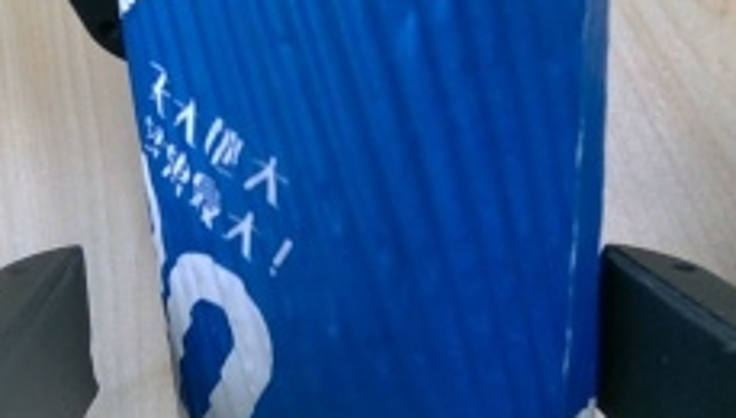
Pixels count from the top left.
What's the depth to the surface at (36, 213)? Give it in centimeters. 19.6
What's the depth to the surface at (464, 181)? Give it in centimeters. 7.4
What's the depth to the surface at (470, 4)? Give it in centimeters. 7.1
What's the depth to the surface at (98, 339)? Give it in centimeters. 18.4
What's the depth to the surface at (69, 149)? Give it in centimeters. 20.2
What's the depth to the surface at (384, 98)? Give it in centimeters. 7.1
